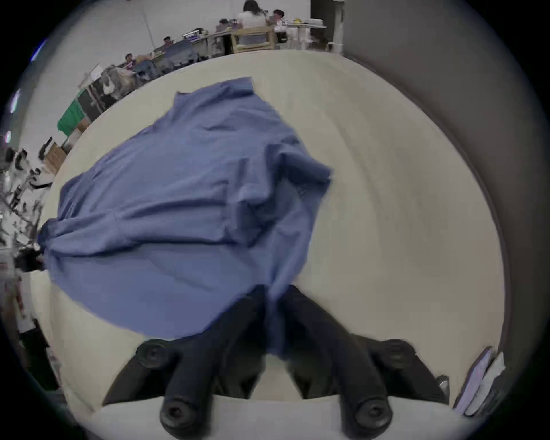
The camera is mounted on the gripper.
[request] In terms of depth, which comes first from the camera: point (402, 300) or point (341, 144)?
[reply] point (402, 300)
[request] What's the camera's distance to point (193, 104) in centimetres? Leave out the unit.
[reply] 21.5
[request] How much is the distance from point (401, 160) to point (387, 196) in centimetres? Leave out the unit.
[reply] 8.2
